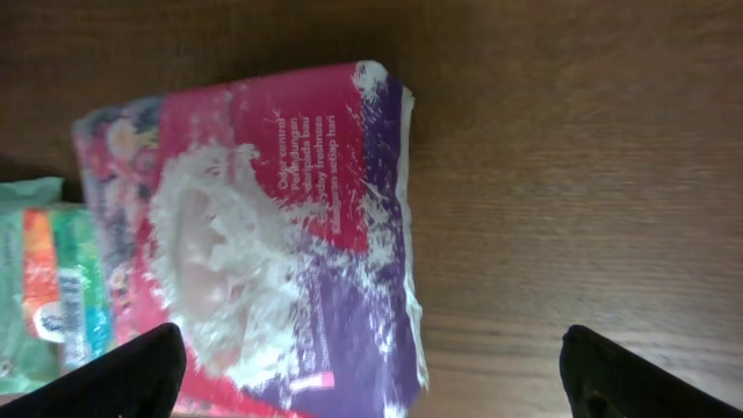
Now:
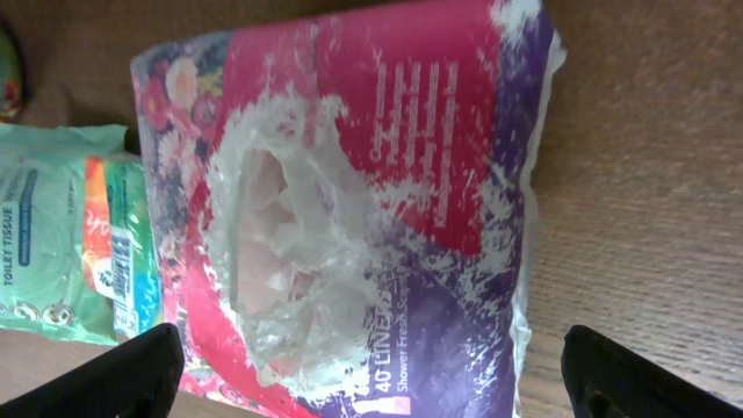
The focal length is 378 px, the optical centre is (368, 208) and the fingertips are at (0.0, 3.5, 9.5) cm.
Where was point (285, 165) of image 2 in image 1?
[213, 199]
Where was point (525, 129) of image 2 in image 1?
[390, 157]
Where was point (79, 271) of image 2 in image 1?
[19, 320]
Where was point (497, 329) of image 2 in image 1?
[390, 305]
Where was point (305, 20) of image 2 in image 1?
[221, 87]
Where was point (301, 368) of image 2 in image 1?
[242, 360]
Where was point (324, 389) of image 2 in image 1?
[263, 374]
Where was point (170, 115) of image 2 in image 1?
[112, 167]
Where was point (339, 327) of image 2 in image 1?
[270, 322]
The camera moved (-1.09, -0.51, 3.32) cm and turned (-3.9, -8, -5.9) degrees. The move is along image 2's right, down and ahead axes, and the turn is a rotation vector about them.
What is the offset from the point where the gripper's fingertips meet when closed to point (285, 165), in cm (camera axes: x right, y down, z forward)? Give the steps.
Same point in image 1: (213, 199)
Lens distortion: small
Corrected for the turn = (213, 199) rotated by (3.9, 8, 5.9) degrees = (274, 162)
Parallax in x = 274 − 285 = -11 px
Pixels from centre = 274 − 368 = -94 px
Depth = (focal length × move right − pixels from centre × move ahead) ÷ parallax = (378 × (-1.09) − (-94) × 3.32) ÷ (-11) = (-412.02 − (-312.08)) ÷ (-11) = -99.94 ÷ (-11) = 9.1 cm
Right of the camera = (x − centre x) × depth ÷ focal length = (285 − 368) × 9.1 ÷ 378 = -2.0 cm
Down from the camera = (y − centre y) × depth ÷ focal length = (165 − 208) × 9.1 ÷ 378 = -1.0 cm
From the fingertips = (right, down, depth) − fingertips = (-2.0, -1.0, 9.1) − (0.0, 3.5, 9.5) = (-2.0, -4.5, -0.4) cm
If I closed now, would that point be between the fingertips? no
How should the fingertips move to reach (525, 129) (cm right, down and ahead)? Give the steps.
Same point in image 1: (390, 157)
Lens distortion: small
Corrected for the turn = (390, 157) rotated by (3.9, 8, 5.9) degrees = (451, 135)
Parallax in x = 451 − 525 = -74 px
Pixels from centre = 451 − 368 = 83 px
Depth = (focal length × move right − pixels from centre × move ahead) ÷ parallax = (378 × (-1.09) − 83 × 3.32) ÷ (-74) = (-412.02 − 275.56) ÷ (-74) = -687.58 ÷ (-74) = 9.3 cm
Right of the camera = (x − centre x) × depth ÷ focal length = (525 − 368) × 9.3 ÷ 378 = 3.9 cm
Down from the camera = (y − centre y) × depth ÷ focal length = (129 − 208) × 9.3 ÷ 378 = -1.9 cm
From the fingertips = (right, down, depth) − fingertips = (3.9, -1.9, 9.3) − (0.0, 3.5, 9.5) = (3.9, -5.4, -0.2) cm
If I closed now, would that point be between the fingertips? no
